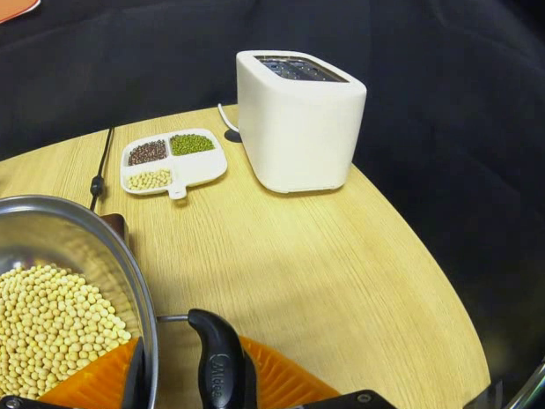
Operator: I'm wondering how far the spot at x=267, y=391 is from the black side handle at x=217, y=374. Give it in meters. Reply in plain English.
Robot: That's roughly 0.022 m.
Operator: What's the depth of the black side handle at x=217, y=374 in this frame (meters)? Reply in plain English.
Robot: The black side handle at x=217, y=374 sits about 0.090 m away.
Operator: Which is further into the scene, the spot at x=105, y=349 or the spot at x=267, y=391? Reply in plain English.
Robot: My answer is the spot at x=105, y=349.
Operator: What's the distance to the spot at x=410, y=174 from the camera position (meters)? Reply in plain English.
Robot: It's about 0.743 m away.
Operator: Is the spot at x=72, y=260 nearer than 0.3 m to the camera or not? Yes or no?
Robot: Yes
